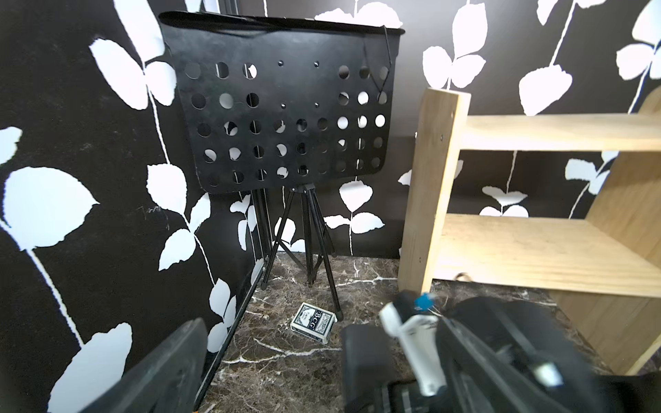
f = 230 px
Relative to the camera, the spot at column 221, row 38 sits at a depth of 36 centimeters.
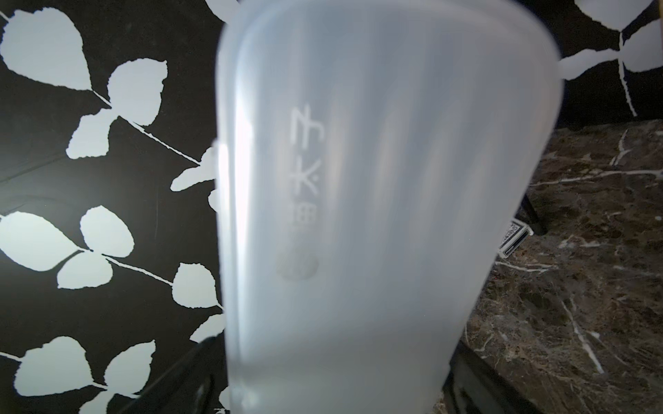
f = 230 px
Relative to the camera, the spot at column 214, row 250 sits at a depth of 45 centimeters.
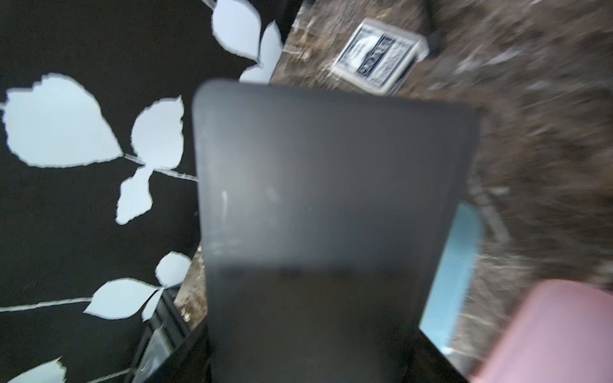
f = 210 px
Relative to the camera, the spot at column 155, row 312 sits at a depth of 41 centimeters.
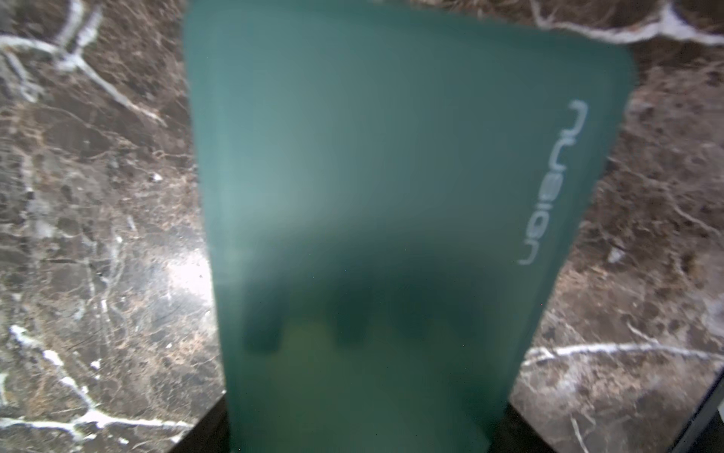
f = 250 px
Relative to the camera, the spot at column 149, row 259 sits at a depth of 15 centimeters.
